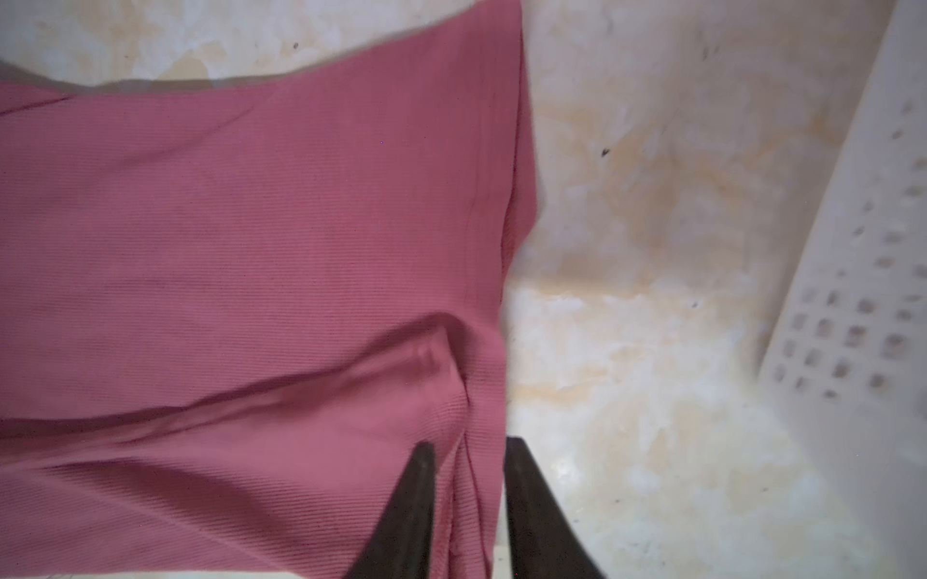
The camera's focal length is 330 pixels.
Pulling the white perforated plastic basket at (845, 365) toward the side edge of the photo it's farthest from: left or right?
Left.

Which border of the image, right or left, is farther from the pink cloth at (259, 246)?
Right.

